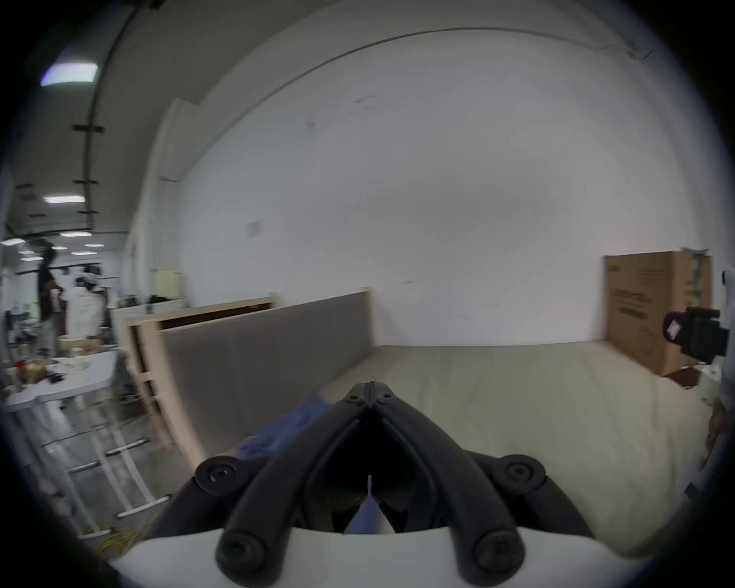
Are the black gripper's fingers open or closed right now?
The gripper is closed, with its fingertips touching.

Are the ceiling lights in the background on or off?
They are on.

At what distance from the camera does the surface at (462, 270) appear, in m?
1.15

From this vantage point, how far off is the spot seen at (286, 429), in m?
0.52

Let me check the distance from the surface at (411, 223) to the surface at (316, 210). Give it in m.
0.70

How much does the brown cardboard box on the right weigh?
I can't tell the box's weight from a photo.

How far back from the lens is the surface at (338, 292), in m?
1.47

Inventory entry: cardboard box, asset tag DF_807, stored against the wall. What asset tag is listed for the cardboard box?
DF_807

